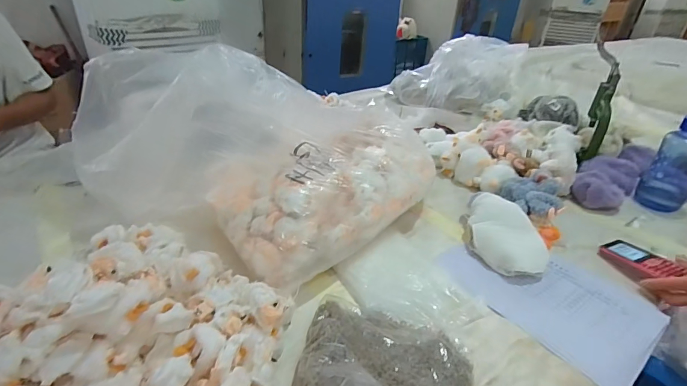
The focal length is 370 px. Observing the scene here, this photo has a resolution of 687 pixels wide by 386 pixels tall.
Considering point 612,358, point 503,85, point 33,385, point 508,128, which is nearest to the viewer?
point 33,385

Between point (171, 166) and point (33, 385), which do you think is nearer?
point (33, 385)

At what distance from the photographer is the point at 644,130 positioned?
1.201 meters

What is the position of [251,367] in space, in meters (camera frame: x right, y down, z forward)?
(-0.103, 0.195, 0.417)

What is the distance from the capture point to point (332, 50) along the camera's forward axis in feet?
7.573

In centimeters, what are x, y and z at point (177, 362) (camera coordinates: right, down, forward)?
(-17.0, 17.4, 38.3)

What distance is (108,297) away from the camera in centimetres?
37.4

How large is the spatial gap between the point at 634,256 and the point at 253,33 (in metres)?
2.524

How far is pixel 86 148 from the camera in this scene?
0.623m

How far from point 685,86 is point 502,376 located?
5.717 ft

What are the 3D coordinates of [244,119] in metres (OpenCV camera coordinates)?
(-0.187, -0.140, 0.705)

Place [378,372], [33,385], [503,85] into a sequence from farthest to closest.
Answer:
[503,85]
[378,372]
[33,385]

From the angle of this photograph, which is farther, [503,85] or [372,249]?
[503,85]

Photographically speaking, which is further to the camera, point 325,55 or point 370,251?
point 325,55

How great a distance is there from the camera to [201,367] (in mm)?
403

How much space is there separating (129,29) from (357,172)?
5.357ft

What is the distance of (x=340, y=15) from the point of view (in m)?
2.209

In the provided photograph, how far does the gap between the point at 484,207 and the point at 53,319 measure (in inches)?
26.01

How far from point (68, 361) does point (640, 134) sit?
59.77 inches

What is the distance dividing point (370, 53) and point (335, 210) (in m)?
2.149

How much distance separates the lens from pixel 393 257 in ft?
2.112

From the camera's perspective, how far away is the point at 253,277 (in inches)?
22.03

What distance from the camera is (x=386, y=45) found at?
2.559 m
